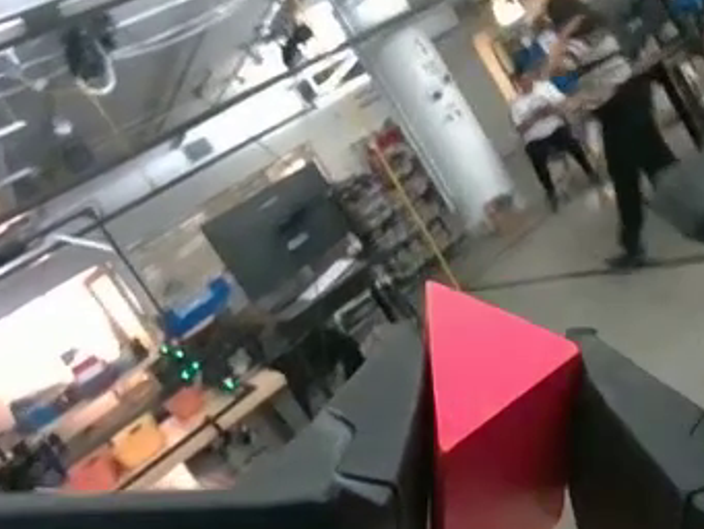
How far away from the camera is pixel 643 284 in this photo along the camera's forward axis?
142.06 inches

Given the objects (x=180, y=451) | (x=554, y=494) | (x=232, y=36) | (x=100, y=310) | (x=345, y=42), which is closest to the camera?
(x=554, y=494)

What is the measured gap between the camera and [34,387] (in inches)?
160.84

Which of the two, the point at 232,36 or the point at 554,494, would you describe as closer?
the point at 554,494

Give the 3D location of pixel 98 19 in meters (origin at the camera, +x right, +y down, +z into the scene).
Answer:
(-1.381, -1.350, 3.824)

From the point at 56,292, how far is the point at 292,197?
5.692ft

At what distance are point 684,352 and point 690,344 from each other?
2.05 inches

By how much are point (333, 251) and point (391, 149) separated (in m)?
1.933

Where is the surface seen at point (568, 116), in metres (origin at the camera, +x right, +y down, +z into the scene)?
(1.559, -1.060, 4.615)

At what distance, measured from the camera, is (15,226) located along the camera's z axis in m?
4.491

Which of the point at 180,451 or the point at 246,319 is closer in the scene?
the point at 180,451

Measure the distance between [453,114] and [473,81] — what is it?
1.246ft

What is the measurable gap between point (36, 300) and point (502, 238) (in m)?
3.511

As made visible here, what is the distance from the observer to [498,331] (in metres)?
0.093

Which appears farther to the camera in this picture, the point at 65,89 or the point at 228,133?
the point at 228,133

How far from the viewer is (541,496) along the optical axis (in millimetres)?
92

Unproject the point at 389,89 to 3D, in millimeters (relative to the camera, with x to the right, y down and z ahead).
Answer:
(305, -1381, 5254)

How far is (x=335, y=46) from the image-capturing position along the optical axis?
516.7 cm

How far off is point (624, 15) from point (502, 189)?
1.752 metres

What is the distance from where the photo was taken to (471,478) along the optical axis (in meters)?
0.081

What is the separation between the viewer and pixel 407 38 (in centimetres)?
511.0

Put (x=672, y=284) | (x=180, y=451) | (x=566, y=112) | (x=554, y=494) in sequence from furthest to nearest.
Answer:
(x=566, y=112)
(x=672, y=284)
(x=180, y=451)
(x=554, y=494)

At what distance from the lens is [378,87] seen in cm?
526.5
